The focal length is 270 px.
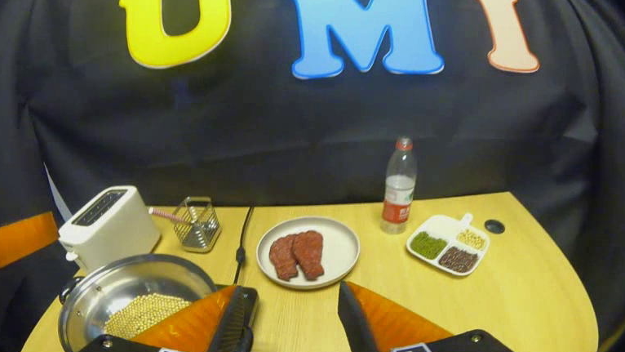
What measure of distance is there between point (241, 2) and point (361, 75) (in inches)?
12.89

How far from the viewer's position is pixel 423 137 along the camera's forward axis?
0.583m

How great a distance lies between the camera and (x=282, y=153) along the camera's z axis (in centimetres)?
61.6

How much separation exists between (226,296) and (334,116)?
509 mm

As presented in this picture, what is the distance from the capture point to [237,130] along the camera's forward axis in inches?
23.04

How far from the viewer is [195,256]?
0.505 m

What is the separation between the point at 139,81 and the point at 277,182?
0.464 m

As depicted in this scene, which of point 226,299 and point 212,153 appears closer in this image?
point 226,299

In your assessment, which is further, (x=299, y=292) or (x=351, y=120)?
(x=351, y=120)

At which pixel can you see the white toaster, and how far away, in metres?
(108,227), 0.361 metres

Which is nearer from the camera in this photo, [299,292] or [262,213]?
[299,292]

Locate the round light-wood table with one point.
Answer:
(494, 298)

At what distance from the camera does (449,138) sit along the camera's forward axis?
577 millimetres

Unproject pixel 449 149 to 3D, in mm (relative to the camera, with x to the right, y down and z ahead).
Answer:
(347, -75, 592)

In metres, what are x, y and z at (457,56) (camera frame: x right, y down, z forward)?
(0.346, -0.312, 0.483)

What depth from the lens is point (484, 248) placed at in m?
0.438

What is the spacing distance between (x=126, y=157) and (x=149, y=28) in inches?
15.30

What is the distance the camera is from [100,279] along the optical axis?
0.302m

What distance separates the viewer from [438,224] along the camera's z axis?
54.0 cm
